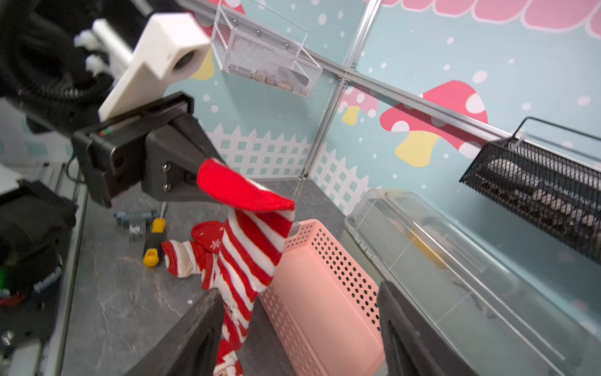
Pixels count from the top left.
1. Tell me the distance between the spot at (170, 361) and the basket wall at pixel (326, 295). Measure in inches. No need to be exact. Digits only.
19
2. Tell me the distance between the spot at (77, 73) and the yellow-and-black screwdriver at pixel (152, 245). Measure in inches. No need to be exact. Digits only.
13
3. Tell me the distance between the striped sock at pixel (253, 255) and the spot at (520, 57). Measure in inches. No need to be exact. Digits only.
28
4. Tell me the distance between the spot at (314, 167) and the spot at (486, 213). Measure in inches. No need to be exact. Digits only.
24
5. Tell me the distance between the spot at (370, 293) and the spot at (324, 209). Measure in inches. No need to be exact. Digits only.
14
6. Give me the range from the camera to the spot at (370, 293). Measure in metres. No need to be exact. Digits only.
0.48
